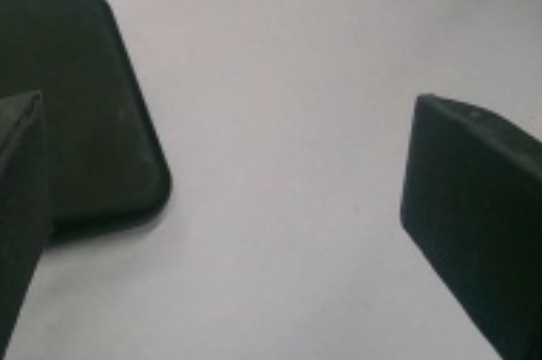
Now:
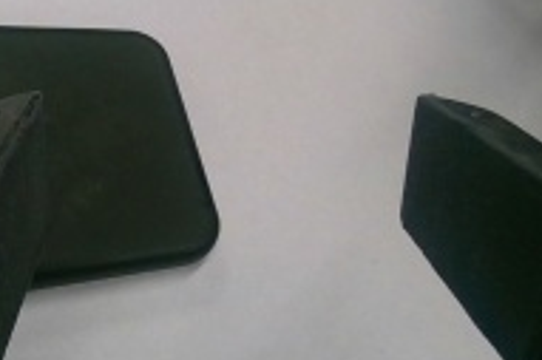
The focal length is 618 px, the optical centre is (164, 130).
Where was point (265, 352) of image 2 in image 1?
[231, 315]
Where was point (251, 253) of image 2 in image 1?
[213, 210]
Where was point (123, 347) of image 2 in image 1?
[68, 318]
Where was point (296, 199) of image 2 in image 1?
[264, 150]
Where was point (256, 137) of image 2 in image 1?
[217, 88]
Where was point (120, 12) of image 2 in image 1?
out of view
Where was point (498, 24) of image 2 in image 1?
out of view
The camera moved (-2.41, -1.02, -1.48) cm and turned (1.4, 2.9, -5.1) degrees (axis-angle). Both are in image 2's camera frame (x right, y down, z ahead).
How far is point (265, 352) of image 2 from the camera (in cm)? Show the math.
Match in image 1: (231, 315)
Lens distortion: small
Corrected for the turn = (231, 315) rotated by (-1.4, -2.9, 5.1) degrees = (183, 335)
Shift in x = 183 − 265 = -82 px
Pixels from centre = 183 − 164 = 19 px
Depth = (focal length × move right − pixels from centre × move ahead) ÷ shift = (618 × (-2.41) − 19 × (-1.48)) ÷ (-82) = (-1489.38 − (-28.12)) ÷ (-82) = -1461.26 ÷ (-82) = 17.8 cm
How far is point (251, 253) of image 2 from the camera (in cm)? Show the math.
Match in image 1: (213, 210)
Lens distortion: small
Corrected for the turn = (213, 210) rotated by (-1.4, -2.9, 5.1) degrees = (174, 228)
Shift in x = 174 − 251 = -77 px
Pixels from centre = 174 − 164 = 10 px
Depth = (focal length × move right − pixels from centre × move ahead) ÷ shift = (618 × (-2.41) − 10 × (-1.48)) ÷ (-77) = (-1489.38 − (-14.8)) ÷ (-77) = -1474.58 ÷ (-77) = 19.2 cm
